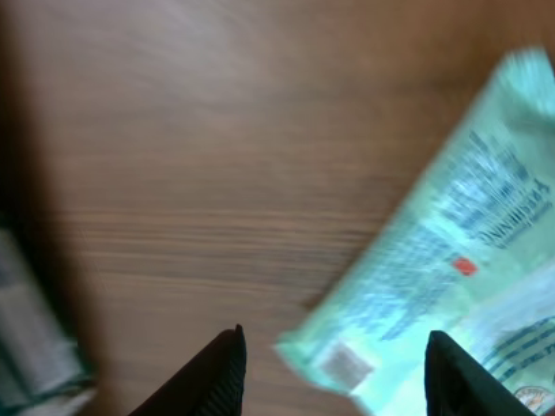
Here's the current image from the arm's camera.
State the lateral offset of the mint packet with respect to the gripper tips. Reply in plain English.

Close to 0.049 meters to the right.

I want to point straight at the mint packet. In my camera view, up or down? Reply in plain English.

Up in the wrist-cam view.

